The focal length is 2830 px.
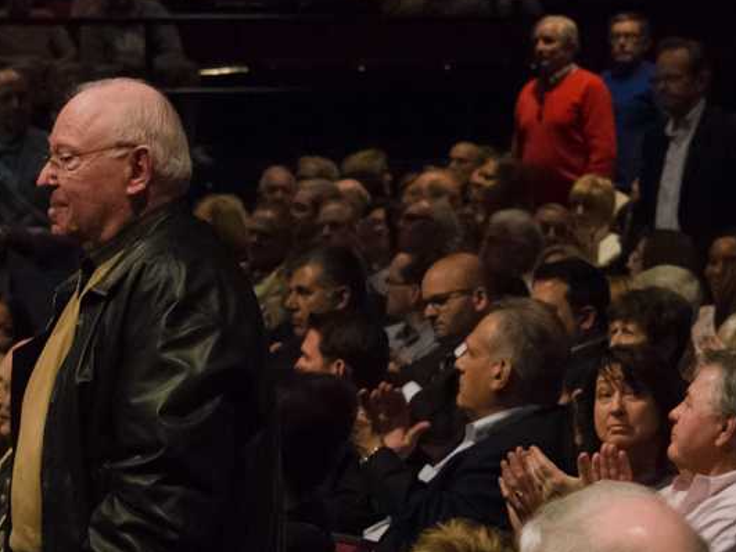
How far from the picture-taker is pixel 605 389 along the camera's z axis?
571 cm

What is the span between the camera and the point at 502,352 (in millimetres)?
6366

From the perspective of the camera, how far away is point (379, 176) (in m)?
11.4

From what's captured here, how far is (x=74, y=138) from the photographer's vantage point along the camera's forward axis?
4.42m

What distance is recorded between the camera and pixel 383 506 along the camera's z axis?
6591mm

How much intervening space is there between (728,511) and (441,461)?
1.78 m

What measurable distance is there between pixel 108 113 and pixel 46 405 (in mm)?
464

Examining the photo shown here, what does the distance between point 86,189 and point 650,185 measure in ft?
18.1

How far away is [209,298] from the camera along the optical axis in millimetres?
4307

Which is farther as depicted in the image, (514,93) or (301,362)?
(514,93)

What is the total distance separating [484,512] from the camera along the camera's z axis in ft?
19.7

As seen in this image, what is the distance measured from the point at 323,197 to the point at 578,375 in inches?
118

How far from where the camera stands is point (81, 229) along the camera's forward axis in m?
4.45

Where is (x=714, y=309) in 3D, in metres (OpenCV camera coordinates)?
(1.04, 0.10, 8.48)

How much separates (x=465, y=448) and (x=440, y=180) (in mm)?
3675

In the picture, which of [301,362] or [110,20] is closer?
[301,362]

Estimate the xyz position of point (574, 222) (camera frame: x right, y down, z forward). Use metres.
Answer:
(0.70, -0.18, 9.55)

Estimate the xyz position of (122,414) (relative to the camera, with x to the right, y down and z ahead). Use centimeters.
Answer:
(-37, 21, 427)

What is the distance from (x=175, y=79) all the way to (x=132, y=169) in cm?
832

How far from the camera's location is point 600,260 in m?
9.44
